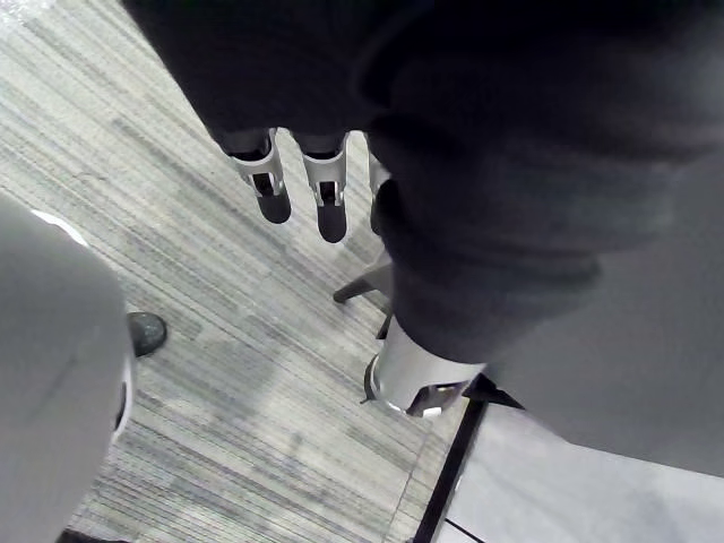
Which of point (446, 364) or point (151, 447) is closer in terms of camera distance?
point (446, 364)

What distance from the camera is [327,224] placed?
19.5 cm

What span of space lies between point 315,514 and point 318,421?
0.513 feet

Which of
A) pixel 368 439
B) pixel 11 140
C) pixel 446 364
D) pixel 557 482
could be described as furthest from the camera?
pixel 368 439

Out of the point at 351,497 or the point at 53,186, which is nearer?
the point at 53,186

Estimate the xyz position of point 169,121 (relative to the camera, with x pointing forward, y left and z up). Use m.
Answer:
(0.575, 0.338, 0.272)

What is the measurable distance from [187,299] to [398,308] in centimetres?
56.5

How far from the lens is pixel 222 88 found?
0.063 metres

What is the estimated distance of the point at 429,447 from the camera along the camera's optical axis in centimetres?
73.5

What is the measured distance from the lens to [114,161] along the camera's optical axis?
533 millimetres

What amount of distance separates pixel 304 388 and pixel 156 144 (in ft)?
1.590

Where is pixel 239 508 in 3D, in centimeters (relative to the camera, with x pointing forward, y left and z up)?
(55.8, 21.4, -36.4)

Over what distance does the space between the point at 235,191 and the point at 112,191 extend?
179 millimetres

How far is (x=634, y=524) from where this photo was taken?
45.9 centimetres

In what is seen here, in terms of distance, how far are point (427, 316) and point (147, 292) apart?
1.905 ft

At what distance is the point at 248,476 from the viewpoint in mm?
569

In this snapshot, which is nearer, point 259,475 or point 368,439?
point 259,475

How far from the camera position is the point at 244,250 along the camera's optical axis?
1.999 ft

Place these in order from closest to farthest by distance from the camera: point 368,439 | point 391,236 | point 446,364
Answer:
point 391,236, point 446,364, point 368,439

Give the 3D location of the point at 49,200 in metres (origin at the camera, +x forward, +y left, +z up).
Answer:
(0.489, 0.461, 0.119)

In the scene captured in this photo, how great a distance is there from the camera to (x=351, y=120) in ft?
0.204

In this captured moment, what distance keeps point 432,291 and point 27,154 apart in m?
0.674

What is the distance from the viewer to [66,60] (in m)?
0.517
